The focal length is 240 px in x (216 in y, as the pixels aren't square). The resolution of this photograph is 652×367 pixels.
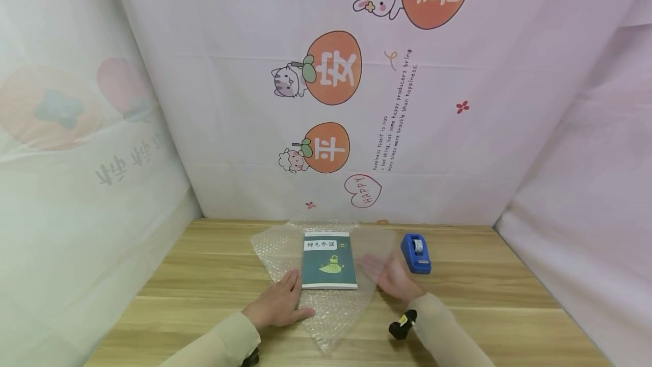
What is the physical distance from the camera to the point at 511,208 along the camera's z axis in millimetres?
762

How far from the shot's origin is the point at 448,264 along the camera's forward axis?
686 mm

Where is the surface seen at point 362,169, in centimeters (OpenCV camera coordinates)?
(11.9, -4.1, 68.2)

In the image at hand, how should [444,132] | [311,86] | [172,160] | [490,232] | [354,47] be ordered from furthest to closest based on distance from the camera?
1. [490,232]
2. [172,160]
3. [444,132]
4. [311,86]
5. [354,47]

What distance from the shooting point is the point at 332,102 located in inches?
22.70

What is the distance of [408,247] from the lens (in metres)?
0.675

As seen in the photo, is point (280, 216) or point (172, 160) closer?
point (172, 160)

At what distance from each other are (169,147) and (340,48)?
1.746ft

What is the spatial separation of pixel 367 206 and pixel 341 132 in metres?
0.281

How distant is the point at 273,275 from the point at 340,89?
0.534m

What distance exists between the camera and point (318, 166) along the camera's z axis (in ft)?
2.239

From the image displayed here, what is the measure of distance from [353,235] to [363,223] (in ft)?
0.248

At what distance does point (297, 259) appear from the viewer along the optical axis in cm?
68.0

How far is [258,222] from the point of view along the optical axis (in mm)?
795

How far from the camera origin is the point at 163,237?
65.1 cm

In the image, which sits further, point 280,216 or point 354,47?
point 280,216

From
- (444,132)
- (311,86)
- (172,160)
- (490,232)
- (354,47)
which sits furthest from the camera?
(490,232)

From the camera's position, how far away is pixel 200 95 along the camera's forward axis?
1.937 feet

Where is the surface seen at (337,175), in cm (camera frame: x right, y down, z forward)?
(5.0, -2.4, 70.0)

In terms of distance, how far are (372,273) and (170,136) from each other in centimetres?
67.9

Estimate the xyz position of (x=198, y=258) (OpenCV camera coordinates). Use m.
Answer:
(-0.336, 0.232, 0.670)

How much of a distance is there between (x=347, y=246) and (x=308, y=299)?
210 millimetres

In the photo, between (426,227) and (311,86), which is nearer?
(311,86)
